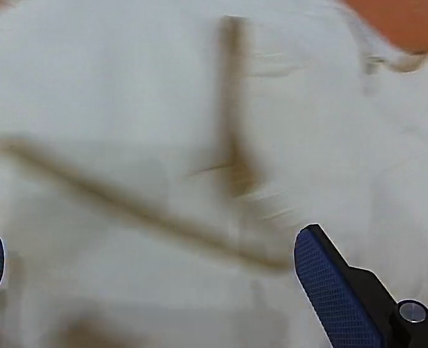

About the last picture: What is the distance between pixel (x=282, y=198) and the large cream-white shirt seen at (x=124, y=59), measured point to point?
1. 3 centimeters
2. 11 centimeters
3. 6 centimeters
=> 2. 11 centimeters
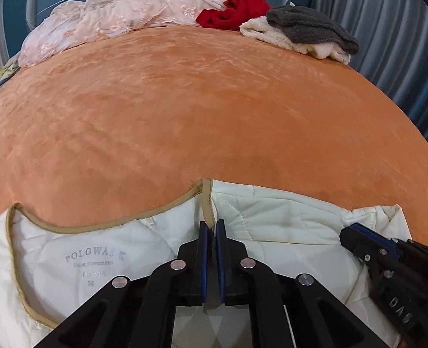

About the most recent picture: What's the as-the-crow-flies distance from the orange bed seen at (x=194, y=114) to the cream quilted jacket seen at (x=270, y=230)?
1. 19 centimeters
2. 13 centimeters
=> 2. 13 centimeters
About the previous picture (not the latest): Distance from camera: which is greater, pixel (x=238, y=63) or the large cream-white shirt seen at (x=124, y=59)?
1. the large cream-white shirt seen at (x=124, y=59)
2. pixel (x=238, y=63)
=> 2. pixel (x=238, y=63)
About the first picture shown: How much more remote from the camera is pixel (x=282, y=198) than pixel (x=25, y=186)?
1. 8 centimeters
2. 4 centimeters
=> 1. 8 centimeters
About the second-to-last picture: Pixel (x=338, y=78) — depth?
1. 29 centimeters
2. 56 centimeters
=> 1. 29 centimeters
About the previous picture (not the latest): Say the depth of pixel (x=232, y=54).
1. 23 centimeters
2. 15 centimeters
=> 1. 23 centimeters
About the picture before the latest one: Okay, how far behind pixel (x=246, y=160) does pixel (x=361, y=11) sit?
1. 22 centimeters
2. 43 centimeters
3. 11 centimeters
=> 1. 22 centimeters
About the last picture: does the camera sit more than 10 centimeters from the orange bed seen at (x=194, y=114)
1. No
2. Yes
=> 2. Yes
